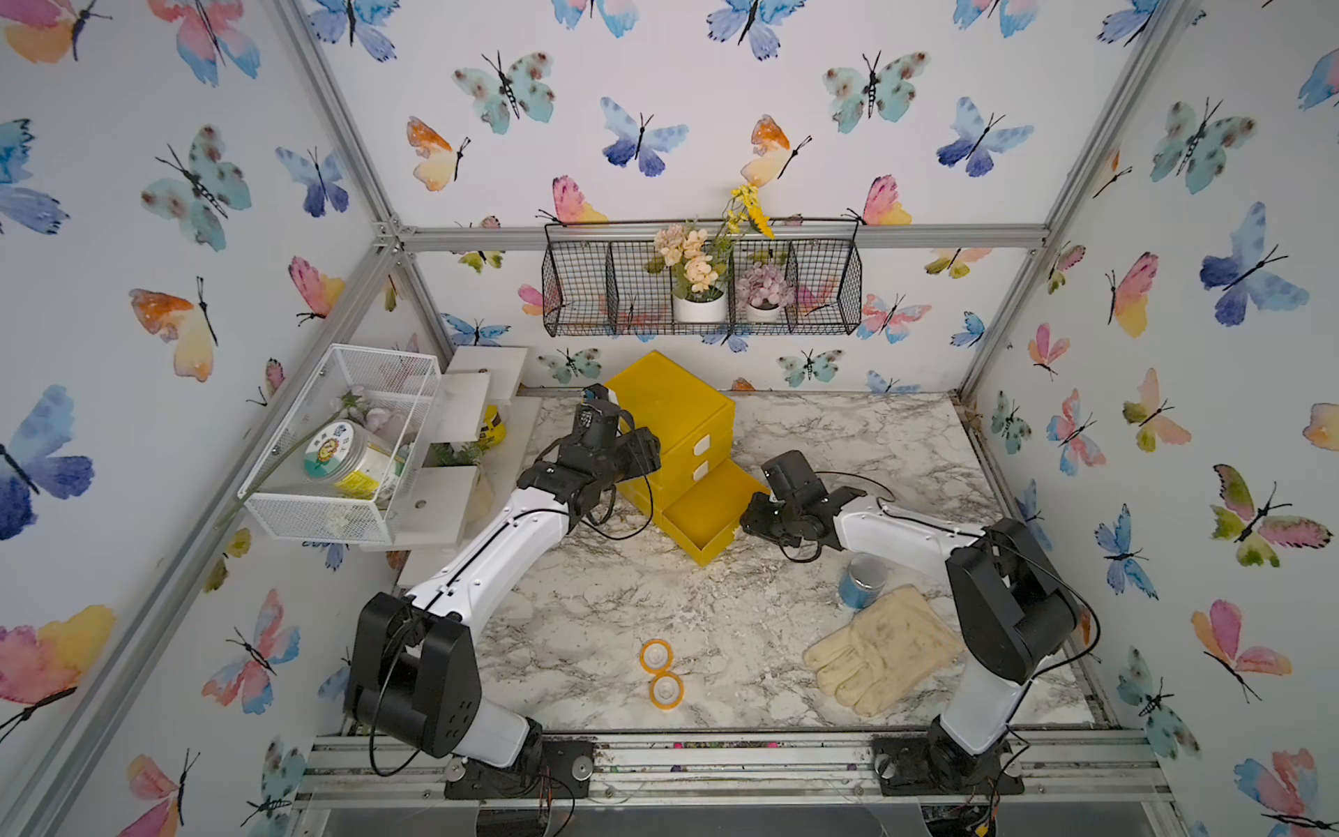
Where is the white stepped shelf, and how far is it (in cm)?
(479, 446), 96.8 cm
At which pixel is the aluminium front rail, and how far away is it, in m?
(807, 765), 0.769 m
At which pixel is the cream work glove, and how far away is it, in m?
(865, 661), 0.847 m
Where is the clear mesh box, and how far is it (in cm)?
(379, 406), 76.2 cm
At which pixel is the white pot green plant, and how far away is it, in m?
(439, 455), 0.966 m
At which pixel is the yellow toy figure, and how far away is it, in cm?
(493, 428), 108.1 cm
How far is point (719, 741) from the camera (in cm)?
78.6
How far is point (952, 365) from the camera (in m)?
1.21
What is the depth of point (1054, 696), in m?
0.82
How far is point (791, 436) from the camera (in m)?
1.16
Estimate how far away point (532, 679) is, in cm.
84.1
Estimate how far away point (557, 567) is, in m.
0.96
